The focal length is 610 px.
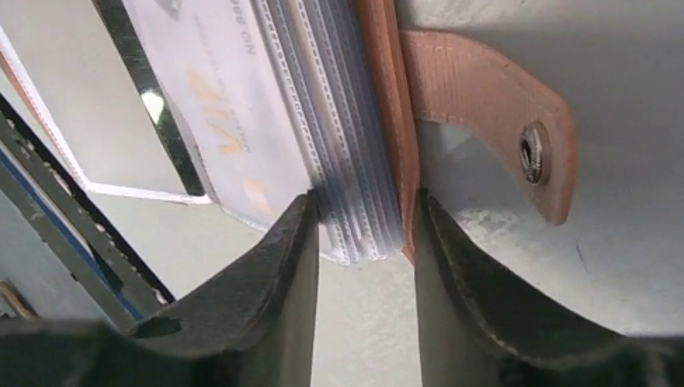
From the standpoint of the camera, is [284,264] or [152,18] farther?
[152,18]

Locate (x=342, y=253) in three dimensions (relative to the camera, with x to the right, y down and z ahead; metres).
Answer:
(0.000, 0.015, 0.162)

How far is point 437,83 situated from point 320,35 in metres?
0.027

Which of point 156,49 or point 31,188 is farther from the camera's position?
point 31,188

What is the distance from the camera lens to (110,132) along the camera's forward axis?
0.196m

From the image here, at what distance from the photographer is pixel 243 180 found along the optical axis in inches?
6.74

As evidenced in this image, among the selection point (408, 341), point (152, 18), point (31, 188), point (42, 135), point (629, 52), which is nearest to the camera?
point (629, 52)

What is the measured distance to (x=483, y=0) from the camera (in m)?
0.110

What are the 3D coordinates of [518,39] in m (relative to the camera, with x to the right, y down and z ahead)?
(0.033, -0.029, 0.110)

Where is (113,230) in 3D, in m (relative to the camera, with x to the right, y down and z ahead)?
(-0.128, 0.020, 0.349)

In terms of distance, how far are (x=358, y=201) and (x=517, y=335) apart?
3.20 inches

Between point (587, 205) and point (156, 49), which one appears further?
point (156, 49)

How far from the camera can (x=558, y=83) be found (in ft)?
0.361

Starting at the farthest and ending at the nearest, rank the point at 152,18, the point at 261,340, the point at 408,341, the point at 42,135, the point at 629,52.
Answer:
the point at 42,135 > the point at 408,341 > the point at 152,18 > the point at 629,52 > the point at 261,340

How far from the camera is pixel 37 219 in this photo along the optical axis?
1.407 feet

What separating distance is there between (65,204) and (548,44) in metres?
0.338

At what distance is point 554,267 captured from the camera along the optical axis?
0.138 metres

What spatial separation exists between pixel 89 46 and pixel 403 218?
101 mm

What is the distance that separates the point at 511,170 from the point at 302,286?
50mm

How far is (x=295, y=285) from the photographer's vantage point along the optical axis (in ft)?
0.314

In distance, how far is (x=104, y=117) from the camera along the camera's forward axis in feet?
0.629

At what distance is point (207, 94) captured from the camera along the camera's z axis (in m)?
0.155
